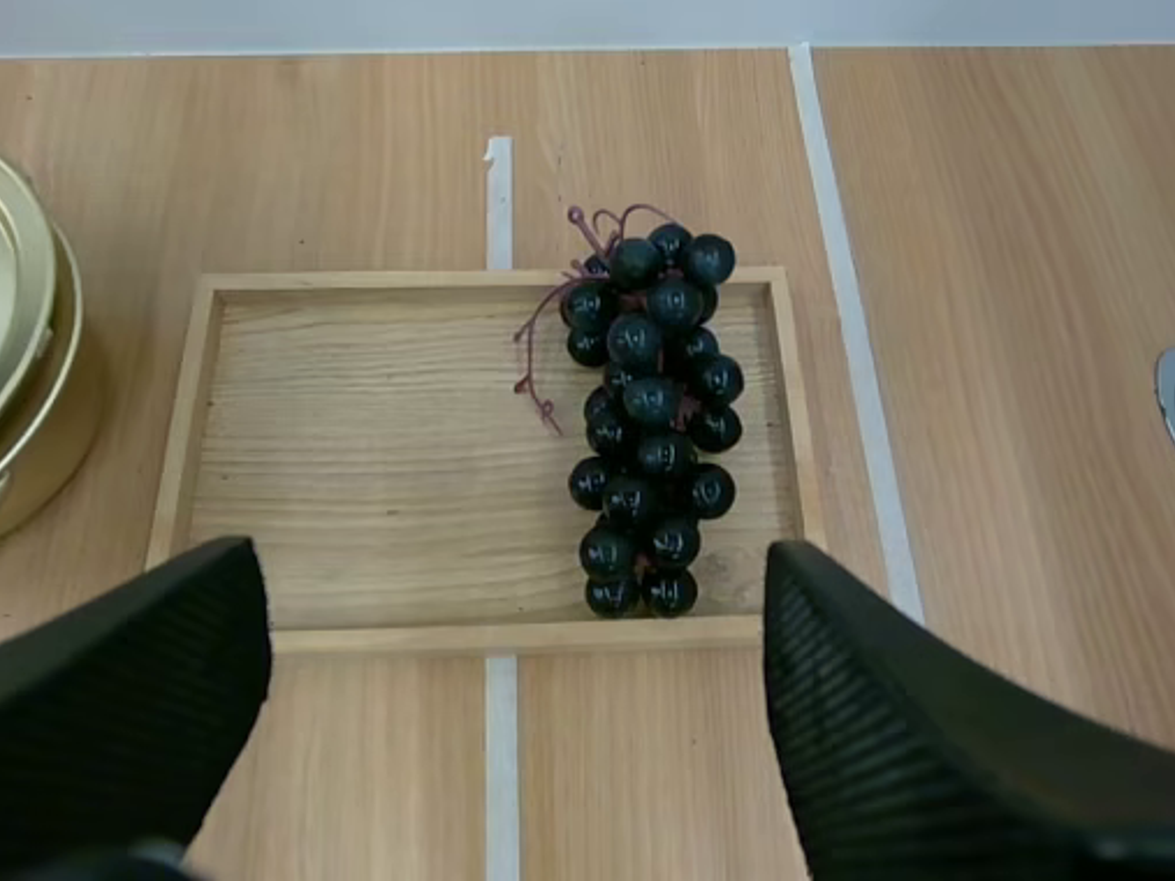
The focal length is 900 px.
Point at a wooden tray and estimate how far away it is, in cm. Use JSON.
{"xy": [355, 430], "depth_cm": 37.9}
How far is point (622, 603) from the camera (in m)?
0.332
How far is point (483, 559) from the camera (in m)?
0.358
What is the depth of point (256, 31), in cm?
46.4
